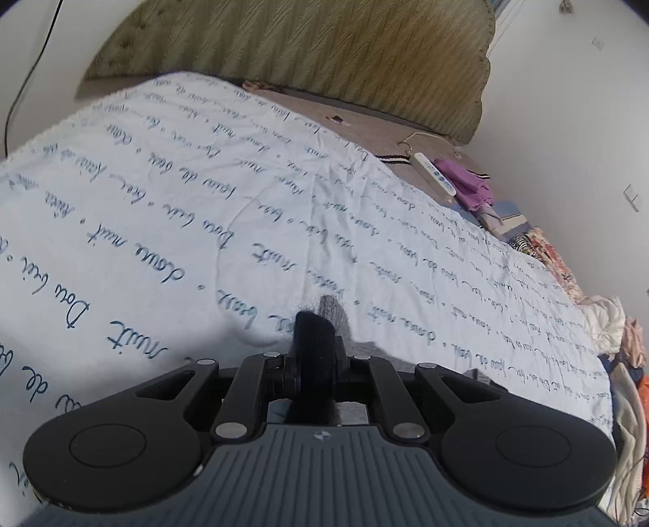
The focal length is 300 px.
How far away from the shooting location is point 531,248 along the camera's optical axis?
0.94 m

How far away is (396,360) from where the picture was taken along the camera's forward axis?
279 millimetres

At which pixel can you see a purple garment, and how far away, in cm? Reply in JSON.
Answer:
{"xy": [473, 187], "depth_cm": 85.7}

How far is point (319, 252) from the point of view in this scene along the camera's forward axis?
1.073 feet

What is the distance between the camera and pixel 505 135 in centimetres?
163.0

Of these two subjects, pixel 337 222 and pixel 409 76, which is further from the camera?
pixel 409 76

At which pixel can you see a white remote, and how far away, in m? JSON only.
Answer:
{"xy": [434, 172], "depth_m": 0.820}

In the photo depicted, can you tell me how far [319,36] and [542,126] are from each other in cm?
167.3

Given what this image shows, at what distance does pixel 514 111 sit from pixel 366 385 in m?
2.24

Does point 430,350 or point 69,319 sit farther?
point 430,350

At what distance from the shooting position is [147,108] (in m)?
0.33

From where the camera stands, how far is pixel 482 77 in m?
1.22

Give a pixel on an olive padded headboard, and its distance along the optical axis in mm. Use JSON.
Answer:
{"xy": [325, 61], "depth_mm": 738}

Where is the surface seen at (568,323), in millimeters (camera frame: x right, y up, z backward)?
(624, -130, -569)

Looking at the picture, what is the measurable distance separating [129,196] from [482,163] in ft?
7.05

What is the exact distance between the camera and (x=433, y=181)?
0.80 m

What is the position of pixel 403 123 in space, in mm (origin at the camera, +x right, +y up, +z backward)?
(382, 696, -1260)

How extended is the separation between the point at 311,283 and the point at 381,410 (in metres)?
0.23

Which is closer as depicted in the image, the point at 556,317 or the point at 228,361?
the point at 228,361

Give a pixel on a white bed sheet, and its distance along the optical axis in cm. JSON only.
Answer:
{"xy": [162, 203], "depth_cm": 26.2}

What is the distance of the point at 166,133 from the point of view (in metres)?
0.33
